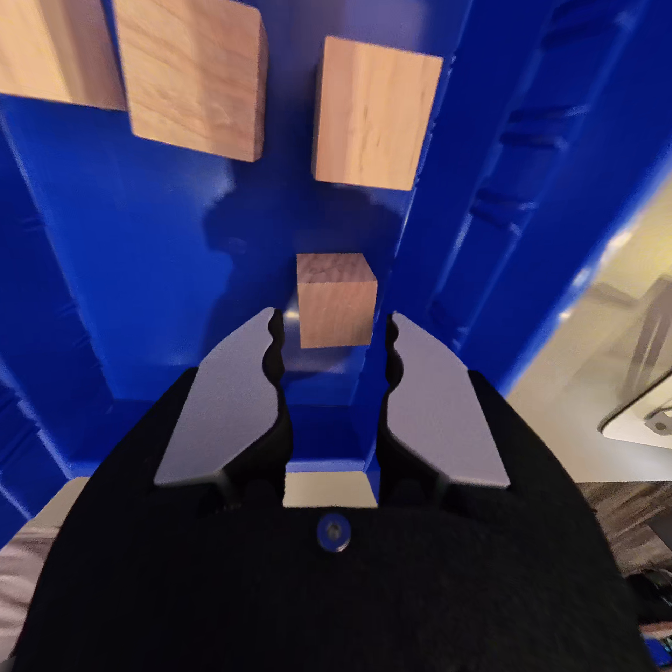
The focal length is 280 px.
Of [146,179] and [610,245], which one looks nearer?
[610,245]

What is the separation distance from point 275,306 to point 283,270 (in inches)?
0.99

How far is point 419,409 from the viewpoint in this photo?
7.7cm

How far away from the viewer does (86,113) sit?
0.385 ft

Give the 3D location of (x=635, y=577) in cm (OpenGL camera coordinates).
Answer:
(346.0, -279.6, -326.1)

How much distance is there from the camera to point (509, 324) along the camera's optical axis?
9.6 cm

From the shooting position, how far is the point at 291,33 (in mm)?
111

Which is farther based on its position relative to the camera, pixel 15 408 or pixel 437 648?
pixel 15 408

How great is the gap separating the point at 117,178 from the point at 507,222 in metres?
0.17

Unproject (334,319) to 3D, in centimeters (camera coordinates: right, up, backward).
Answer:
(-0.1, 0.8, -14.3)

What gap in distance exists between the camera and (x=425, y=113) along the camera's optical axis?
0.10 metres

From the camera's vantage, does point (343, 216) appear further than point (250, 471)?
Yes

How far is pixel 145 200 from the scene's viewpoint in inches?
5.44

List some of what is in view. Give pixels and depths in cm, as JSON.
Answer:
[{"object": "small wooden cube", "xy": [336, 301], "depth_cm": 13.8}, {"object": "blue bin", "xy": [145, 254], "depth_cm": 15.3}]

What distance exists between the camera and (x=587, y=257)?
73mm

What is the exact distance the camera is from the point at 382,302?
187 mm

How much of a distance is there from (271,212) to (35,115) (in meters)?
0.10

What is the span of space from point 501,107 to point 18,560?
1.865 ft
